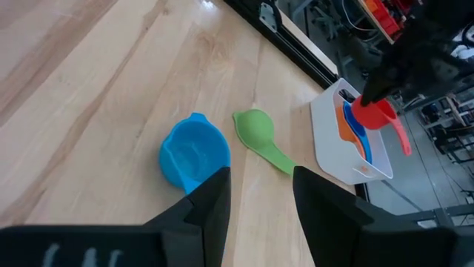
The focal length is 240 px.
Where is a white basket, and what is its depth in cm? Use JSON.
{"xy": [341, 162], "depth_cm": 41.6}
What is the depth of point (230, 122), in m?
0.339
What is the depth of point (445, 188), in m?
4.332
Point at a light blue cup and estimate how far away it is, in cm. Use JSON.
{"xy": [195, 151], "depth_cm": 27.3}
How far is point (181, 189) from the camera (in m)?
0.249
